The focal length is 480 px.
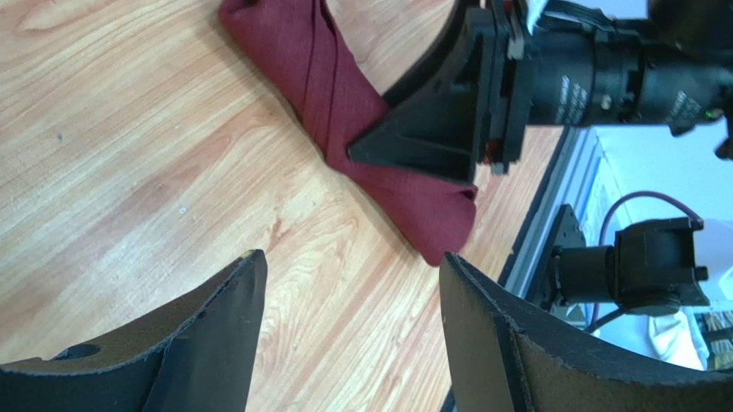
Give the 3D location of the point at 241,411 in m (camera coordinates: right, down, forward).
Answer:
(-0.031, 0.051, 0.117)

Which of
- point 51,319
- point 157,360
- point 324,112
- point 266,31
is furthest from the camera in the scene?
point 324,112

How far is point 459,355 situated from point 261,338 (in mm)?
173

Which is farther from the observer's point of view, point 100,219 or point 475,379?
point 100,219

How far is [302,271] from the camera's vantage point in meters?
0.297

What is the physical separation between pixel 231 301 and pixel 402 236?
27.2 centimetres

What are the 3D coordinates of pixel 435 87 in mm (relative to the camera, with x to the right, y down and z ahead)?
(37, -65, 263)

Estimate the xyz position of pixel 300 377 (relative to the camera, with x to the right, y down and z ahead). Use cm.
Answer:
(-4.0, 10.3, 28.4)

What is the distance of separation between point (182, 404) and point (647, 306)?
0.486 m

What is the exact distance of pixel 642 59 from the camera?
9.73 inches

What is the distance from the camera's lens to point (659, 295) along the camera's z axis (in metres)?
0.450

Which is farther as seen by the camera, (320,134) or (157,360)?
(320,134)

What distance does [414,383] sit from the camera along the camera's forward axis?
1.176 feet

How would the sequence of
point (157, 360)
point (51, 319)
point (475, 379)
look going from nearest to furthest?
point (157, 360) < point (475, 379) < point (51, 319)

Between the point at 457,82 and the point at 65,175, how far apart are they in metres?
0.195

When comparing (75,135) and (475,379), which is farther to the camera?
(75,135)

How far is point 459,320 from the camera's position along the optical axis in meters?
0.120

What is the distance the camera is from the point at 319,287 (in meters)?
0.305

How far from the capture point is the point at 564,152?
2.104ft

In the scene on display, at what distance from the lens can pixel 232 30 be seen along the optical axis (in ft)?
0.878

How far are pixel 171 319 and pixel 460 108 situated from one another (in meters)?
0.217

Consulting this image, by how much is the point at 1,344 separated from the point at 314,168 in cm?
19.0

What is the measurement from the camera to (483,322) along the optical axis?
0.322 ft
